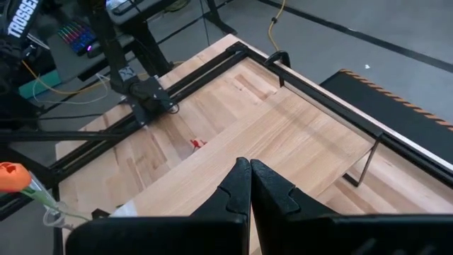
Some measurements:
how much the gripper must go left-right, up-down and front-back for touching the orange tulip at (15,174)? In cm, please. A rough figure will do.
left 31 / down 11 / forward 17
